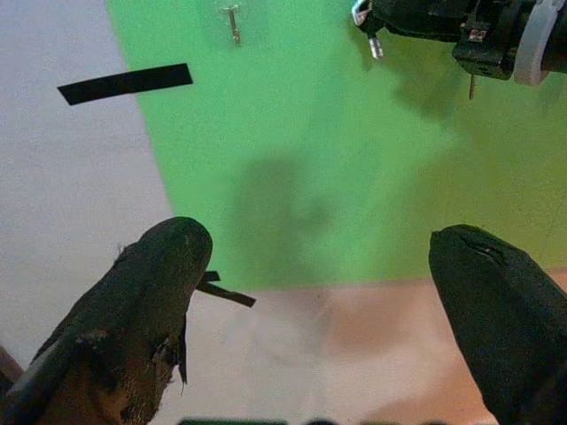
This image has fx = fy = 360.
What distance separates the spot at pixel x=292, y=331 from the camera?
0.476 metres
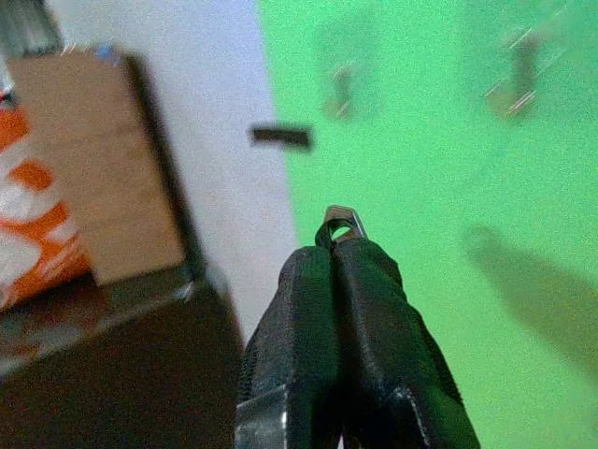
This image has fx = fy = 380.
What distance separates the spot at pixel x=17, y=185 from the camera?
0.632 metres
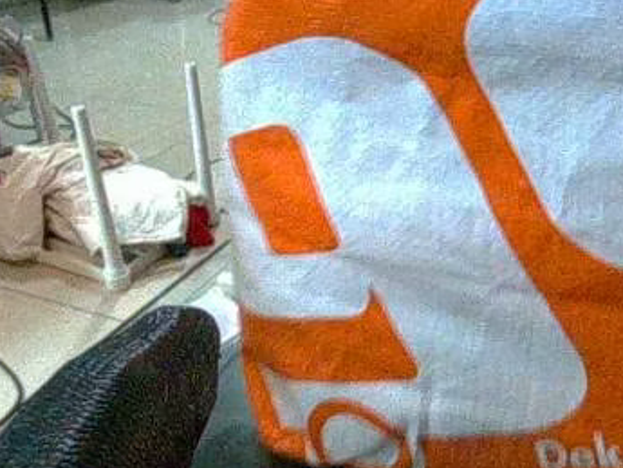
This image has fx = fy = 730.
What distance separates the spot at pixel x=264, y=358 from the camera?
0.359 metres
